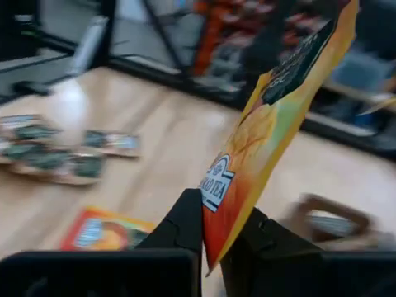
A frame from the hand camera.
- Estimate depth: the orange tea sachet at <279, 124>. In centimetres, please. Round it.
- It's about 7 centimetres away.
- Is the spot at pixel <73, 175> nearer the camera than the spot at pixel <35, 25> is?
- Yes
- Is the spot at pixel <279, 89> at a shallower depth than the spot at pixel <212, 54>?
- Yes
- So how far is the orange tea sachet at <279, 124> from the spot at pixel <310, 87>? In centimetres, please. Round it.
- I'd say 1 centimetre.
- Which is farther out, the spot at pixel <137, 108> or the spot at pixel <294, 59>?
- It would be the spot at pixel <137, 108>.
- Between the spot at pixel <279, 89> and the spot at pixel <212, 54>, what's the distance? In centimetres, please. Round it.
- About 55 centimetres, straight-line.
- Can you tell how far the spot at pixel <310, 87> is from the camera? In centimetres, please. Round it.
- About 7 centimetres from the camera.
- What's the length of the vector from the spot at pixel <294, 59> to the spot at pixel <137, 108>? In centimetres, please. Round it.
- The distance is about 42 centimetres.
